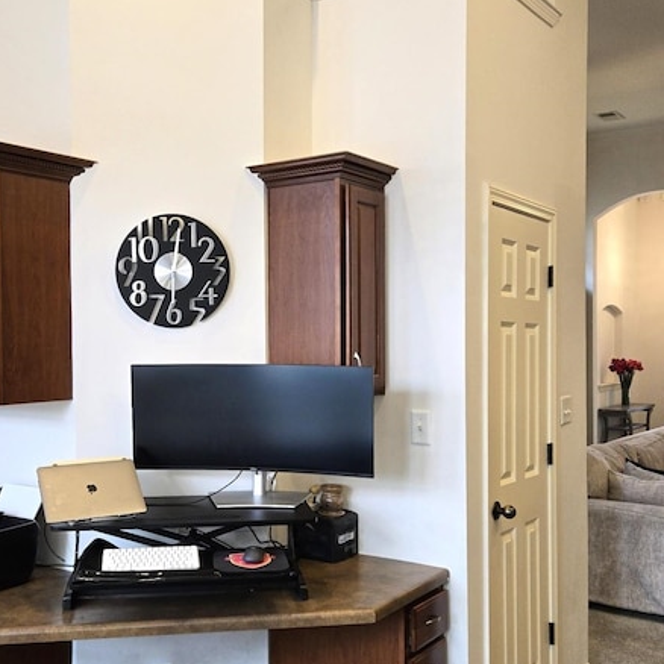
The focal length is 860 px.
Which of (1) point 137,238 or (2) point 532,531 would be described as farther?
(2) point 532,531

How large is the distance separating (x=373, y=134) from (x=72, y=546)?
1747 millimetres

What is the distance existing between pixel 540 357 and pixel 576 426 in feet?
1.64

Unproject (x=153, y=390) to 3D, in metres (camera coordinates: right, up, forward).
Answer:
(-0.57, -0.19, 2.73)

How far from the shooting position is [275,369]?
8.96 ft

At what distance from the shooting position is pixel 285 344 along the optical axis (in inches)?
114

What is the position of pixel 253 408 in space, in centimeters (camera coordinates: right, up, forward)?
(-25, -25, 273)

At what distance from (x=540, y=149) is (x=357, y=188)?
3.21ft

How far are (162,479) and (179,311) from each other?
0.58 m

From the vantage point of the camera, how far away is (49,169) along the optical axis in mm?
2698

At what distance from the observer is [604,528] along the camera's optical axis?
470 centimetres

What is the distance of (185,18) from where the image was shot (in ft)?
9.44

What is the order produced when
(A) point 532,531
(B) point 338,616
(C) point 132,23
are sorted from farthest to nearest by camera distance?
1. (A) point 532,531
2. (C) point 132,23
3. (B) point 338,616

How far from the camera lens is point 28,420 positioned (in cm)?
289

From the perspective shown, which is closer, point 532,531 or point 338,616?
point 338,616

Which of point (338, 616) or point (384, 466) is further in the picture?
point (384, 466)

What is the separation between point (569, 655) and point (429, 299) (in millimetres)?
1755

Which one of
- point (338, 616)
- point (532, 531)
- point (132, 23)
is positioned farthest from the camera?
point (532, 531)

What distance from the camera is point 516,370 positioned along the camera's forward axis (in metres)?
3.21

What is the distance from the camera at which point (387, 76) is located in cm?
301

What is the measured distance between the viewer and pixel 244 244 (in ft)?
9.58

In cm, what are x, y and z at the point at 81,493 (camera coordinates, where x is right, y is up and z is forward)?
(-75, -48, 252)

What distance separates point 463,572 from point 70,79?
207 cm
